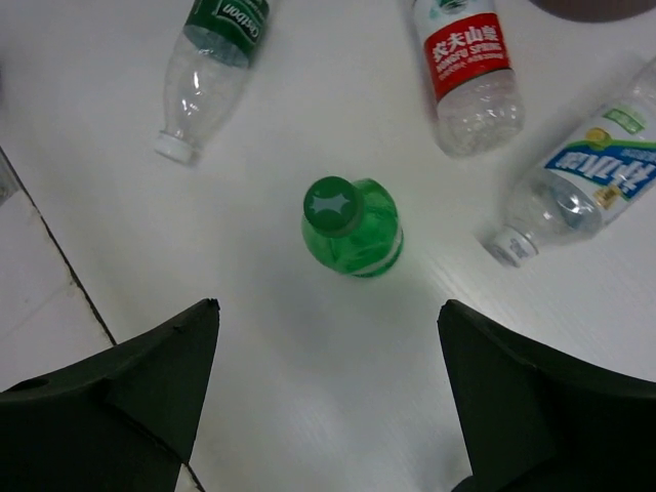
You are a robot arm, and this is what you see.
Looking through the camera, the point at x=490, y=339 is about 10.3 centimeters away.
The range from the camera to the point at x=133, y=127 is 41.8 centimeters.
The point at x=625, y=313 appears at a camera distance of 31.0 centimeters.
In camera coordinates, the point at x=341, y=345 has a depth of 35.1 centimeters.
